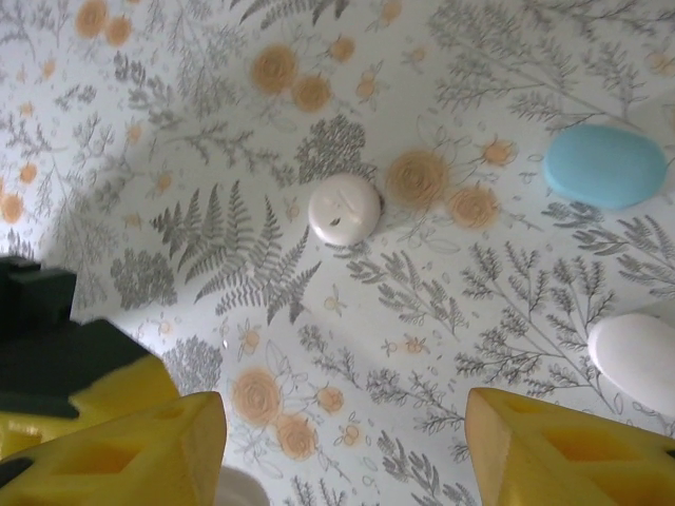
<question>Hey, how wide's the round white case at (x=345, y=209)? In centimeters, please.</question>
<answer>roughly 4.9 centimeters</answer>
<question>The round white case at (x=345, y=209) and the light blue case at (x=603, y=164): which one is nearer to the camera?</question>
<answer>the light blue case</answer>
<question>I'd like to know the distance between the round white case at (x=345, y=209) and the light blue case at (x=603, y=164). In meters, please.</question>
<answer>roughly 0.150 meters</answer>
